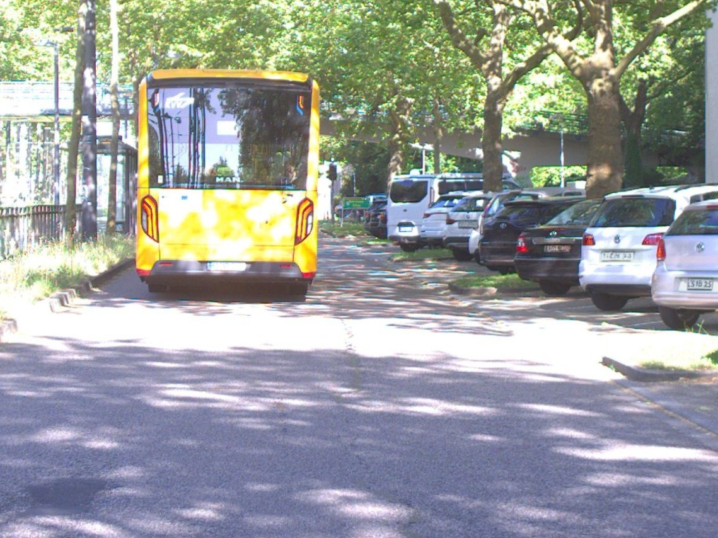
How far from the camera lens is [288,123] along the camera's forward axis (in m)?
29.4

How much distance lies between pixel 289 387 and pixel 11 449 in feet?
14.6

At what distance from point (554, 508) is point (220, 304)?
17.8m

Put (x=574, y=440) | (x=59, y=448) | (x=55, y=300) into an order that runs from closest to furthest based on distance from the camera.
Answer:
1. (x=59, y=448)
2. (x=574, y=440)
3. (x=55, y=300)

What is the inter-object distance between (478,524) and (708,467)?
2.68 metres

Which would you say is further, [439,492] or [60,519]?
[439,492]

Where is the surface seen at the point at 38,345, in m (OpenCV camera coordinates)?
(-3.04, 0.72, 20.39)

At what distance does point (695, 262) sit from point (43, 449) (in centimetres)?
1227

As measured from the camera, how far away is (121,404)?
1513 cm

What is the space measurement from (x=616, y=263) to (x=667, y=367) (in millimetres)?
9584

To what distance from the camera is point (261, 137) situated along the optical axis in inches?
1156

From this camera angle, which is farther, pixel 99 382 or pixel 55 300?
pixel 55 300

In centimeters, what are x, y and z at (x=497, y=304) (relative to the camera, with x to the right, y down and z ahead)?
(188, 48, 2953)

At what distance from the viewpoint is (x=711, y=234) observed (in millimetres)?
23397

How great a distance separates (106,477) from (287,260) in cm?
1823

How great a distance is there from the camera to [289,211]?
29.4 meters

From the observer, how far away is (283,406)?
50.2 ft

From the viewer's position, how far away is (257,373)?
17966mm

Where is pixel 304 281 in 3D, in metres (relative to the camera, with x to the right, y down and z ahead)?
(-0.81, 0.19, 32.27)

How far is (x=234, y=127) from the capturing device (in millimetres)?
29403

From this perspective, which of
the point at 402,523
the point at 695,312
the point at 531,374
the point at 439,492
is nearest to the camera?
the point at 402,523

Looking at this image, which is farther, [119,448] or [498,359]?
[498,359]

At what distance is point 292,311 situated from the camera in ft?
88.4
